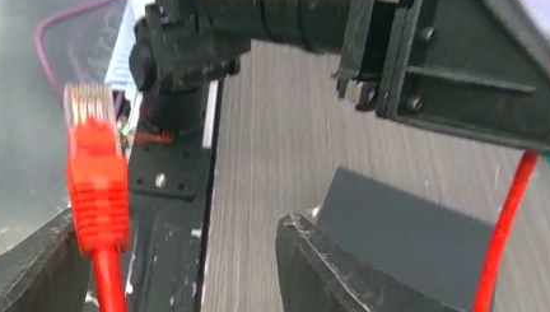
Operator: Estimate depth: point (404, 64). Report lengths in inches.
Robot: 10
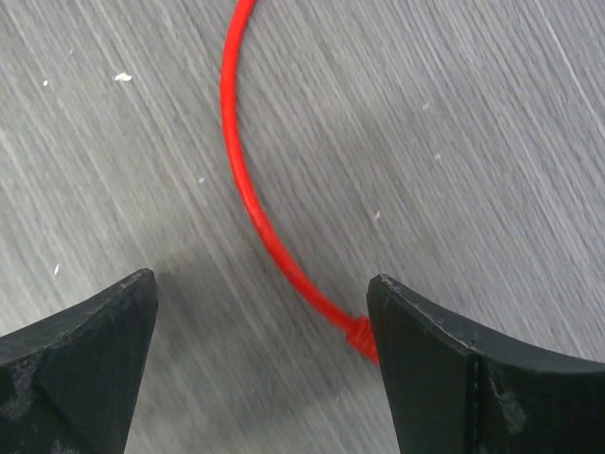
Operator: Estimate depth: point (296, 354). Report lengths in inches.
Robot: 6
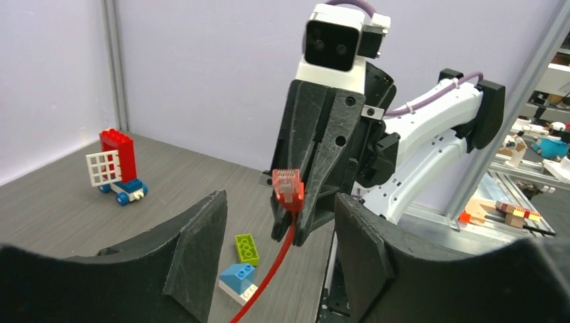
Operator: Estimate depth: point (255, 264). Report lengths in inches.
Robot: 21
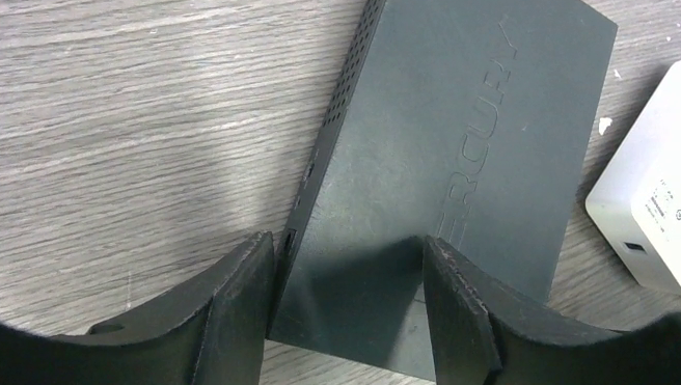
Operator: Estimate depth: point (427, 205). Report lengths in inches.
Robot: 6
